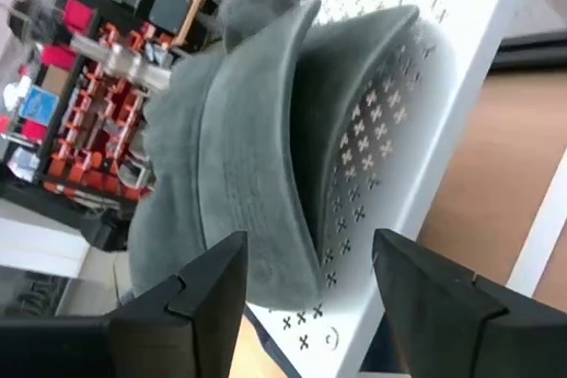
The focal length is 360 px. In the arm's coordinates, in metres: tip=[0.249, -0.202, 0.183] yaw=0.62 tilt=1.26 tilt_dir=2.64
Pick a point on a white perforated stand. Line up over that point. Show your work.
White perforated stand: pixel (408, 115)
Where the gripper would land: (564, 340)
Offset right in the picture ≈ 0.023 m, after correcting for the viewing angle (in raw pixels, the point is left of the landing spot)
Offset up in the picture ≈ 0.067 m
Picture right, in the arm's axes = (cos(yaw), sin(yaw)) = (cos(0.62), sin(0.62)) = (0.814, 0.581)
Picture up, in the arm's axes = (-sin(yaw), cos(yaw)) = (-0.581, 0.814)
Move = offset right × picture right + offset up × picture up = 0.023 × (0.814, 0.581) + 0.067 × (-0.581, 0.814) = (-0.020, 0.068) m
New position = tip + move = (0.249, -0.202) + (-0.020, 0.068) = (0.229, -0.134) m
Length of the move = √((-0.020)² + 0.068²) = 0.071 m
Lined up to begin with (within 0.02 m)? 0.071 ≥ 0.02, so no
